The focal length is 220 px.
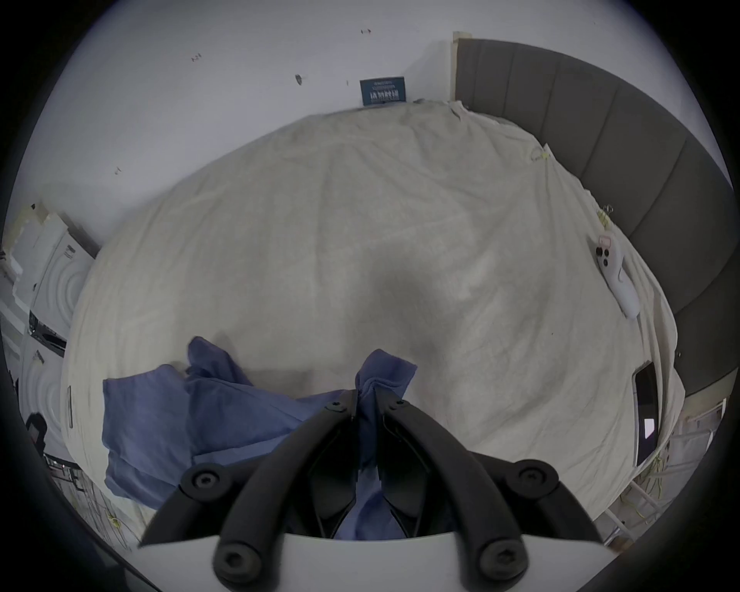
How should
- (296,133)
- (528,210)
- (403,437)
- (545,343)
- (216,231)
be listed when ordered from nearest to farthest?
(403,437), (545,343), (528,210), (216,231), (296,133)

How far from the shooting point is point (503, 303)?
0.210 metres

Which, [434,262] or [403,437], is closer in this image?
[403,437]

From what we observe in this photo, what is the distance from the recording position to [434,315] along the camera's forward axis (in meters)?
0.216

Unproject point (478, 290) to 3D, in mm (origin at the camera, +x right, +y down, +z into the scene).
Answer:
(118, -7, 220)

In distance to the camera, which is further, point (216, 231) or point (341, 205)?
point (216, 231)

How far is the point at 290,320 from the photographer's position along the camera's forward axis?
23.2 cm

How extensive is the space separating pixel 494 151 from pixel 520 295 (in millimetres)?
329

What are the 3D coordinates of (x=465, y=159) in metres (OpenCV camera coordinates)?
(0.174, -0.252, 0.329)

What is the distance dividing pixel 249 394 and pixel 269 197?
334 millimetres

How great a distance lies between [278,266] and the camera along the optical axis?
0.879ft

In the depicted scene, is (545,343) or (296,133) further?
(296,133)

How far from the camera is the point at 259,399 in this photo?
0.541ft

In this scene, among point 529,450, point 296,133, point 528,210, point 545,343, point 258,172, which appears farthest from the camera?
point 296,133

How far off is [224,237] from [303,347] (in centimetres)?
26.0

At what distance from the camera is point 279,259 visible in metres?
0.273

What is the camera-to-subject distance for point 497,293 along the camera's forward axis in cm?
21.5

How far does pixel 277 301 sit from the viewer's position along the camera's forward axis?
0.245 meters

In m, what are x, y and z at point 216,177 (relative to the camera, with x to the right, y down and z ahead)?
(-0.450, -0.349, 0.475)

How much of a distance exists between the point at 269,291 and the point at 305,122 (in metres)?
0.712

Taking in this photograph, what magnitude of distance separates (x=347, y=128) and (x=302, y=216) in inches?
14.91

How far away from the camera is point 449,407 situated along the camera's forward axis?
6.97 inches

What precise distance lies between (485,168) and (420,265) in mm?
249
